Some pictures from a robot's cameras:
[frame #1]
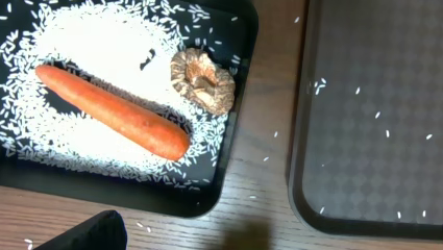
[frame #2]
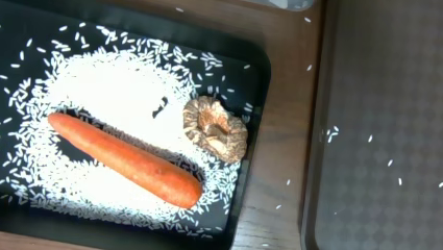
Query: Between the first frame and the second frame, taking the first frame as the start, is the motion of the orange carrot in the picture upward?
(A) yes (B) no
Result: B
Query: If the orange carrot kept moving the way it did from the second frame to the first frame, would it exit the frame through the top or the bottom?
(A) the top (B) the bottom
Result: A
